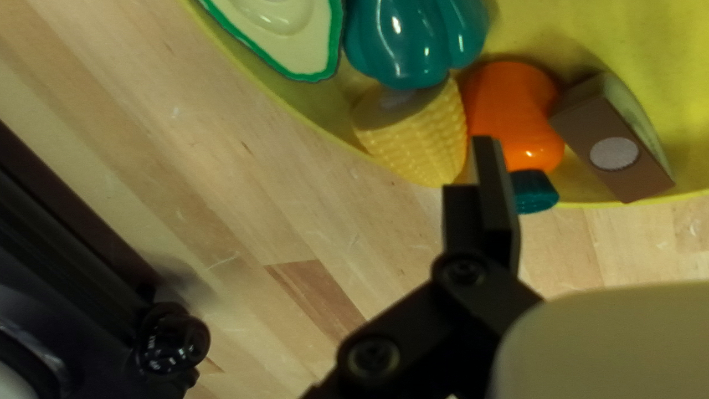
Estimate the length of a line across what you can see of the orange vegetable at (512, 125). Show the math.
Actual size: about 3.7 cm
Endpoints: (506, 61), (517, 170)
Size in pixels = sqrt((517 - 506)^2 + (170 - 61)^2) = 110 px
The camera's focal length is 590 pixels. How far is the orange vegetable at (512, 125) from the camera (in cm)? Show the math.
Distance from the camera = focal length * actual size / size in pixels = 590 * 3.7 / 110 = 19.8 cm
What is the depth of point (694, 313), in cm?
7.4
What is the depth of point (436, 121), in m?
0.19
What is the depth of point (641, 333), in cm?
7.1
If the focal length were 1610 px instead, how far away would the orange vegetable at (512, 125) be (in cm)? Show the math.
Distance from the camera = focal length * actual size / size in pixels = 1610 * 3.7 / 110 = 54.2 cm
